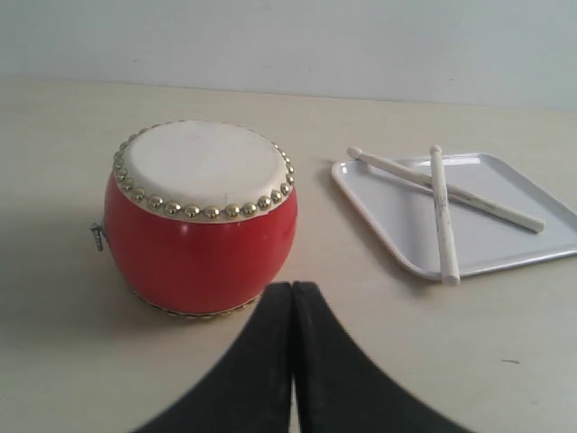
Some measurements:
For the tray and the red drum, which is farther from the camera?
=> The tray
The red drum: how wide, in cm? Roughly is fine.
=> 13 cm
